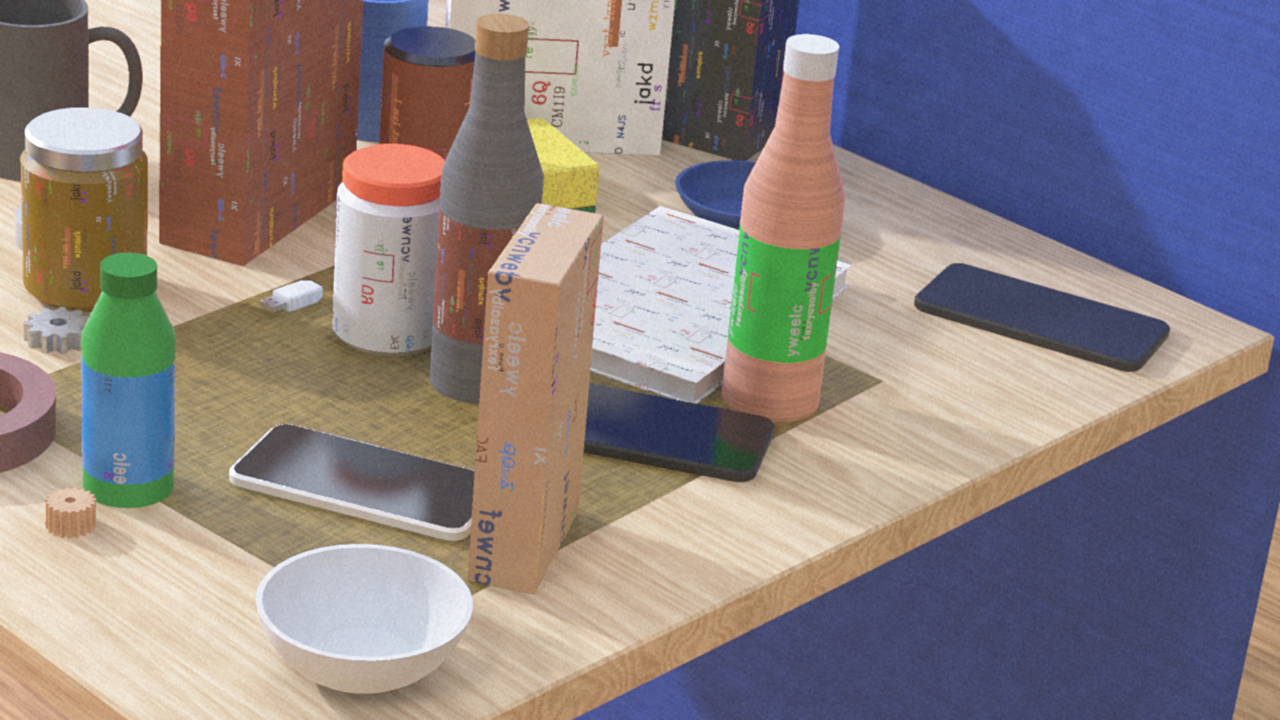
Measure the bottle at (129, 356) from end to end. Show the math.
Real size ≈ 14.2 cm
Edge pixels: (129, 253), (129, 507)
Size in pixels = 507 - 253 = 254 px
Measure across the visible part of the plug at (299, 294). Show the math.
Real size ≈ 4.0 cm
Edge pixels: (263, 307), (321, 287)
Size in pixels = sqrt((321 - 263)^2 + (307 - 287)^2) = 61 px
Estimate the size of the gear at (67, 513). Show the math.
Real size ≈ 2.6 cm
Edge pixels: (45, 513), (95, 513)
Size in pixels = 95 - 45 = 50 px
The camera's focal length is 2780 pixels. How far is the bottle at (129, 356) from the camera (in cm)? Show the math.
Distance = focal length * real size / size in pixels = 2780 * 14.2 / 254 = 155.4 cm
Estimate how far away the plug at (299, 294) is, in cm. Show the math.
Distance = focal length * real size / size in pixels = 2780 * 4.0 / 61 = 182.3 cm
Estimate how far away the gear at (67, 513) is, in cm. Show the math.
Distance = focal length * real size / size in pixels = 2780 * 2.6 / 50 = 144.6 cm
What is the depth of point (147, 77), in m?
2.080
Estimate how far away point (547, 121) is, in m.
2.008
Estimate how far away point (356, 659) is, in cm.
134.2
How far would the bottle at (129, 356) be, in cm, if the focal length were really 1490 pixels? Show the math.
Distance = focal length * real size / size in pixels = 1490 * 14.2 / 254 = 83.3 cm
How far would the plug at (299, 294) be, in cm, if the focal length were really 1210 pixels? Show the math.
Distance = focal length * real size / size in pixels = 1210 * 4.0 / 61 = 79.3 cm
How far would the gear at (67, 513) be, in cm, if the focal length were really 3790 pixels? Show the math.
Distance = focal length * real size / size in pixels = 3790 * 2.6 / 50 = 197.1 cm
